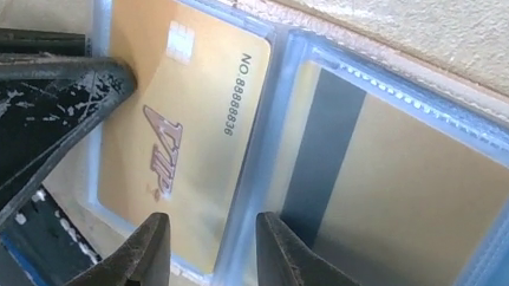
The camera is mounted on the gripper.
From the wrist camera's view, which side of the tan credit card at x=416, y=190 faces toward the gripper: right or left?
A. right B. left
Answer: B. left
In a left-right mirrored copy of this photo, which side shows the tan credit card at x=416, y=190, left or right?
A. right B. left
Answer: B. left
